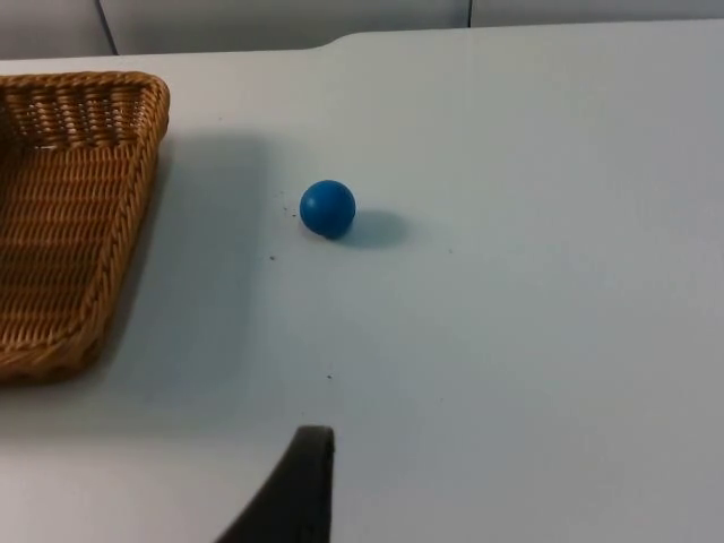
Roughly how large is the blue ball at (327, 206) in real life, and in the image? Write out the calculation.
Physical size ≈ 4.1 cm
Edges: (316, 233), (338, 182)
Apparent size = √((338 − 316)² + (233 − 182)²) = 56 px
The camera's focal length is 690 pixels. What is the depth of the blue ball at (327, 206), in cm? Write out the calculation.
Depth = focal length × physical size ÷ apparent size = 690 × 4.1 ÷ 56 = 50.5 cm
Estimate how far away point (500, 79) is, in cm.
65.0
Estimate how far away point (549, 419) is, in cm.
41.6
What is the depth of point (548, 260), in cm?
49.8
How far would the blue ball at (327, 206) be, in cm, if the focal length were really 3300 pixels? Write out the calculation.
Depth = focal length × physical size ÷ apparent size = 3300 × 4.1 ÷ 56 = 241.6 cm
